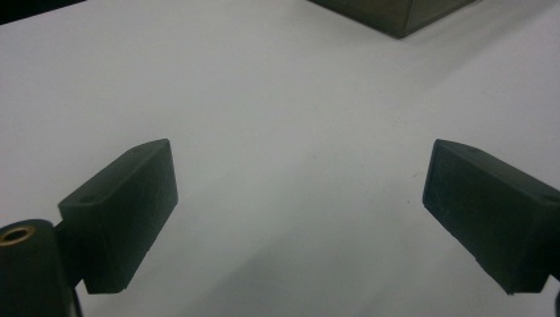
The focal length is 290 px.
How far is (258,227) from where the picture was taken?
125 millimetres

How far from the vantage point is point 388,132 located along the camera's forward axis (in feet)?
0.524

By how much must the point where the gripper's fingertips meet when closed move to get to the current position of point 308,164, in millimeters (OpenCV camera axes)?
(5, -3, 35)

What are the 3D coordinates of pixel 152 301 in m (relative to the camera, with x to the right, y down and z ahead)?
(-0.047, 0.054, 0.107)

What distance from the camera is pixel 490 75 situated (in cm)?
18.9

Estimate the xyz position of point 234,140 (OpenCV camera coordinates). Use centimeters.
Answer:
(-2.5, -1.0, 16.3)

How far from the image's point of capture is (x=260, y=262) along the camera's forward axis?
0.115 metres

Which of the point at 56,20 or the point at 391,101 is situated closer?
the point at 391,101

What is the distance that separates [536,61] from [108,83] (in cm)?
30.6

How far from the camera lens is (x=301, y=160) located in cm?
15.0

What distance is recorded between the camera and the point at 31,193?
14.6 centimetres

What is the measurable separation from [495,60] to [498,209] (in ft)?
0.608

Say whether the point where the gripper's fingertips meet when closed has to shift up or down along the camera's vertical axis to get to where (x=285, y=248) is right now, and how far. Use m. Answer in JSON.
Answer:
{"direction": "down", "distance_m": 0.031}

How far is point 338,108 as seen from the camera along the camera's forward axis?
176 millimetres

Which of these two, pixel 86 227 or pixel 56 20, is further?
pixel 56 20

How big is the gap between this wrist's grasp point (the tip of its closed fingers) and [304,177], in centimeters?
3.0

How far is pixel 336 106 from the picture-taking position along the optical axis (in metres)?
0.178

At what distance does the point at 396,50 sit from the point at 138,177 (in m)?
0.209

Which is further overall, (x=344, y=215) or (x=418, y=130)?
(x=418, y=130)

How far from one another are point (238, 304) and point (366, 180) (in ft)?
0.260

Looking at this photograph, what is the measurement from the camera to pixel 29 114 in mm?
192

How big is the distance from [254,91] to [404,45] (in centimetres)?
12.6

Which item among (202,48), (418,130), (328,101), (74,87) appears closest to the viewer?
(418,130)

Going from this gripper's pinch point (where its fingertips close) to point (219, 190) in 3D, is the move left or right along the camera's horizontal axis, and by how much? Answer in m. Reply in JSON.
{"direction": "left", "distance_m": 0.039}

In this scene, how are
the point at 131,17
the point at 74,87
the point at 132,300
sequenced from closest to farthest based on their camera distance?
1. the point at 132,300
2. the point at 74,87
3. the point at 131,17

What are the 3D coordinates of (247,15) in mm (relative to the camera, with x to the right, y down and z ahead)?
(-31, -141, 281)

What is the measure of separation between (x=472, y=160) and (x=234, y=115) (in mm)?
132
